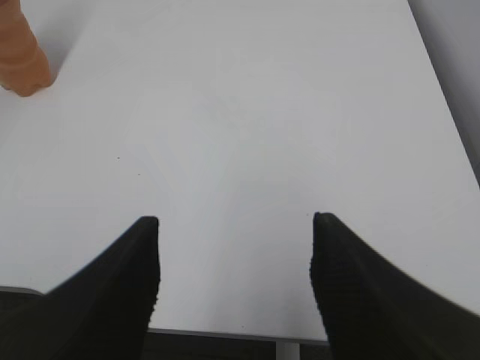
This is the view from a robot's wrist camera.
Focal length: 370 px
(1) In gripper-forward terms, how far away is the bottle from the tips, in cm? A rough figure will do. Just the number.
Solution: 34
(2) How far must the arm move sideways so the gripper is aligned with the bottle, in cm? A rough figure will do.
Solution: left: 24
